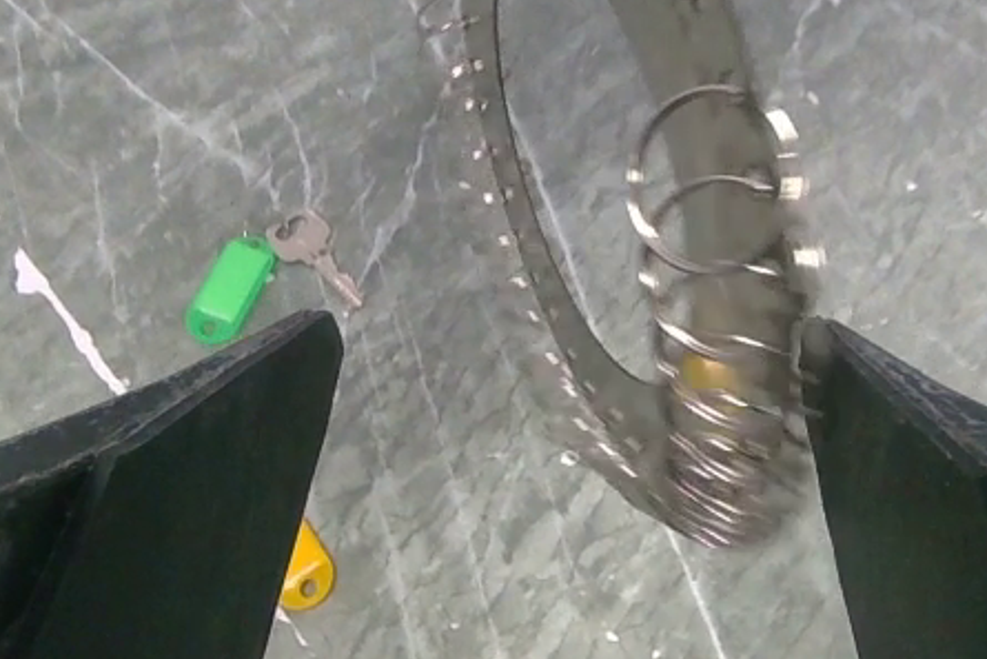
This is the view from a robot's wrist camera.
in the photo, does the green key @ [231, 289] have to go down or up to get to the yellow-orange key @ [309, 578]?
Down
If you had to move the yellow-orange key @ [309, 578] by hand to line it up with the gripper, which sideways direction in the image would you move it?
Right
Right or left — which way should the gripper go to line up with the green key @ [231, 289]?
Left
